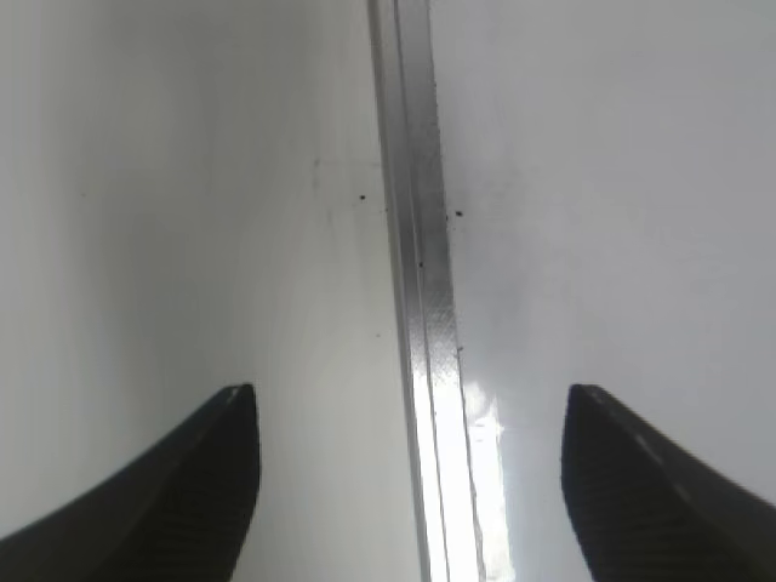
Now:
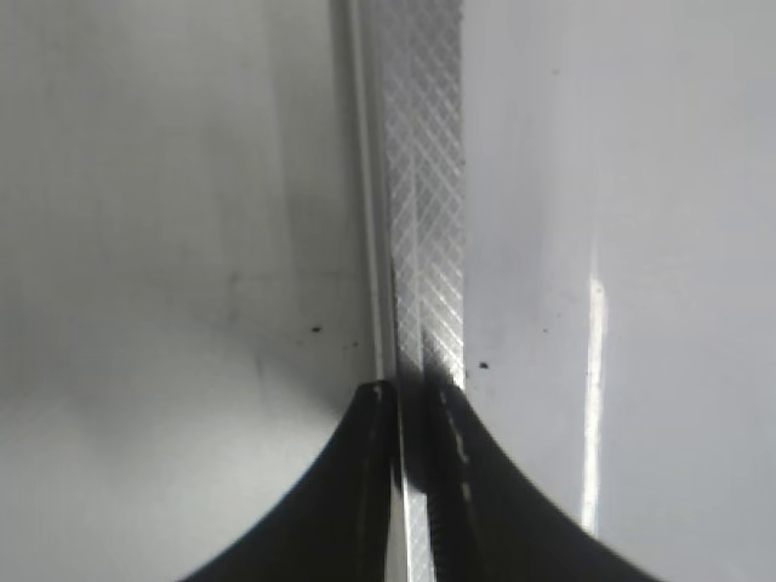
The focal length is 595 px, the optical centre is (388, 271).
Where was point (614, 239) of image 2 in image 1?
[546, 150]
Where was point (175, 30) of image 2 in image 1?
[298, 38]
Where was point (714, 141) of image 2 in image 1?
[612, 90]
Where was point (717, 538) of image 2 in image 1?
[678, 402]
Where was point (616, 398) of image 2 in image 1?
[564, 262]
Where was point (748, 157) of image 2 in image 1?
[641, 100]
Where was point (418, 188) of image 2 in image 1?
[414, 110]
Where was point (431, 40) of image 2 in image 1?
[418, 36]
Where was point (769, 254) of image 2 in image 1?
[674, 166]
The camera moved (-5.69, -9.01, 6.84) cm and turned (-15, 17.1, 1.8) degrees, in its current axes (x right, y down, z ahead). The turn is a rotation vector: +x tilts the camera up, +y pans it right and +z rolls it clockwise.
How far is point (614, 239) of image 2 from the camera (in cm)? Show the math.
Match in image 1: (546, 150)
Lens distortion: small
Corrected for the turn = (546, 150) rotated by (15, -17.1, -1.8) degrees = (363, -22)
Shift in y = -22 − 239 = -261 px
Pixels from centre = -22 − 271 = -293 px
Depth = (focal length × move down − pixels from centre × move ahead) / shift = (595 × (-9.01) − (-293) × 6.84) / (-261) = (-5360.95 − (-2004.12)) / (-261) = -3356.83 / (-261) = 12.9 cm
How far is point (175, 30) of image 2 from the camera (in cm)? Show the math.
Match in image 1: (298, 38)
Lens distortion: small
Corrected for the turn = (298, 38) rotated by (15, -17.1, -1.8) degrees = (54, -202)
Shift in y = -202 − 30 = -232 px
Pixels from centre = -202 − 271 = -473 px
Depth = (focal length × move down − pixels from centre × move ahead) / shift = (595 × (-9.01) − (-473) × 6.84) / (-232) = (-5360.95 − (-3235.32)) / (-232) = -2125.63 / (-232) = 9.2 cm
